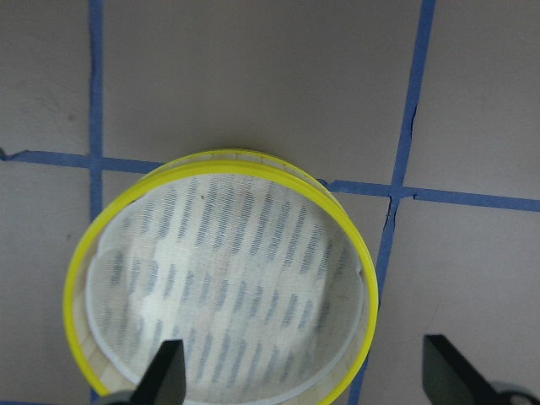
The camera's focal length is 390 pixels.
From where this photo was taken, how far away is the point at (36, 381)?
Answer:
Around 35.3 cm.
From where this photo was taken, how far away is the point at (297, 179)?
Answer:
Around 24.9 cm.
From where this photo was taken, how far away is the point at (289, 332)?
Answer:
Around 30.0 cm.
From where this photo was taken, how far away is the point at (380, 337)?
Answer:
Around 35.1 cm.
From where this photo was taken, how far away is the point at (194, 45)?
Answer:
Around 27.9 cm.
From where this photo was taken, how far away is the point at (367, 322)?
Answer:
Around 27.2 cm.
